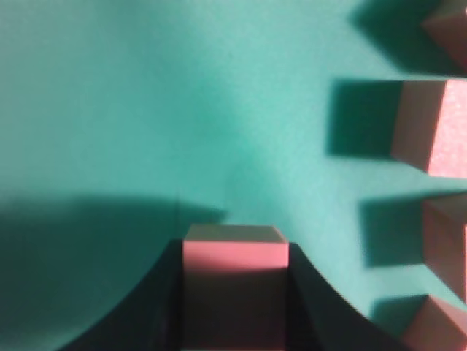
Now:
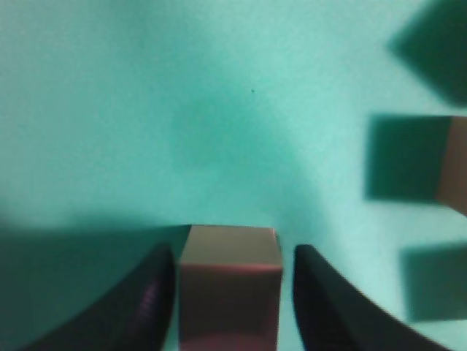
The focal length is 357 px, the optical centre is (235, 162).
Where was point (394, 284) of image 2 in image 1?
[353, 232]
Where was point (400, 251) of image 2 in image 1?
[358, 203]
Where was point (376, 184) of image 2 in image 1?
[337, 142]
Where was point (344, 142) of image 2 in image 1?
[310, 104]
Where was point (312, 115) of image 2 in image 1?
[281, 79]
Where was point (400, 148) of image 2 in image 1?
[358, 109]
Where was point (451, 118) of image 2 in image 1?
[402, 82]
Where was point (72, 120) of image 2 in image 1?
[65, 80]
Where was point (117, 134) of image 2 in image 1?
[106, 94]
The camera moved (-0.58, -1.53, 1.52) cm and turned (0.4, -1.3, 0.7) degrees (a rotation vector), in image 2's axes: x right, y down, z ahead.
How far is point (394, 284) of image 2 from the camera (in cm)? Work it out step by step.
In image 1: (353, 232)
Lens distortion: small
Without the rotation = (353, 232) rotated by (-0.4, 1.3, -0.7) degrees = (363, 234)
Shift in y = 234 - 284 = -50 px
Pixels from centre = 234 - 162 = 72 px
Depth = (focal length * move down - pixels from centre * move ahead) / shift = (357 * (-1.53) - 72 * 1.52) / (-50) = (-546.21 - 109.44) / (-50) = -655.65 / (-50) = 13.1 cm
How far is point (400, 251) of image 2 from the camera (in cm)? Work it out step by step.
In image 1: (358, 203)
Lens distortion: small
Without the rotation = (358, 203) rotated by (-0.4, 1.3, -0.7) degrees = (368, 204)
Shift in y = 204 - 251 = -47 px
Pixels from centre = 204 - 162 = 42 px
Depth = (focal length * move down - pixels from centre * move ahead) / shift = (357 * (-1.53) - 42 * 1.52) / (-47) = (-546.21 - 63.84) / (-47) = -610.05 / (-47) = 13.0 cm
